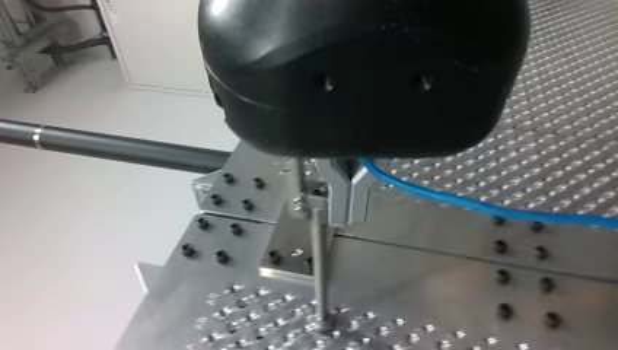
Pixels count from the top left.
(1) How far off is the spot at pixel (159, 165) from the spot at pixel (180, 98), in inches? Return JSON.
Solution: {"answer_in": 55.3}
(2) Would you say the spot at pixel (94, 187) is behind the spot at pixel (159, 165), depth-wise, from the camera's view? Return JSON.
Solution: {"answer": true}
(3) Is the spot at pixel (180, 98) nearer to the point the photo was taken from than the spot at pixel (232, 225)? Return JSON.
Solution: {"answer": false}
